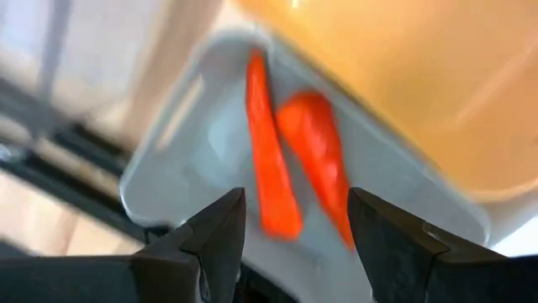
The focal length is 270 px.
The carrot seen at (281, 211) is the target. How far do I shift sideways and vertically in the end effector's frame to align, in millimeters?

3 millimeters to the left, 64 millimeters down

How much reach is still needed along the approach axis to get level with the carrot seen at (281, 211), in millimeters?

approx. 95 millimeters

